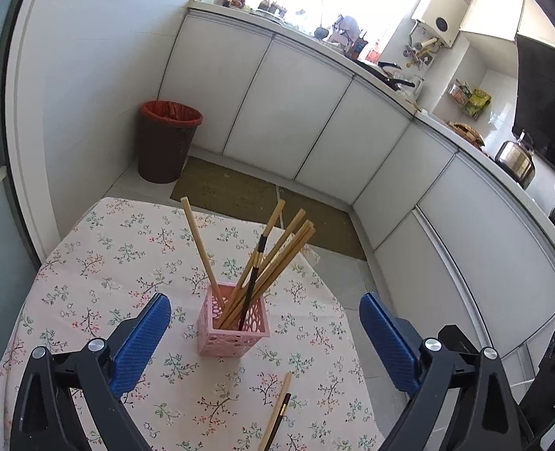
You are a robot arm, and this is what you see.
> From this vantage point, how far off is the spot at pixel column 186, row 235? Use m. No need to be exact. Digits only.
0.45
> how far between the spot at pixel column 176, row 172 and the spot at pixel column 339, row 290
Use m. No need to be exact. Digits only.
0.85
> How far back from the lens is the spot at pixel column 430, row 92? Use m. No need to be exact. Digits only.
1.20
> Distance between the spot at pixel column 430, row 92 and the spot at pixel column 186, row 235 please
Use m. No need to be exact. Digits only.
1.75
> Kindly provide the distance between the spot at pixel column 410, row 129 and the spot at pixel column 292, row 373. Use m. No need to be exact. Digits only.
1.23
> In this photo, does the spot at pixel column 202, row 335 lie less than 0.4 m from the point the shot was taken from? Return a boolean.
true
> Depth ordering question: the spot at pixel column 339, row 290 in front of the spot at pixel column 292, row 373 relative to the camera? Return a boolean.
false
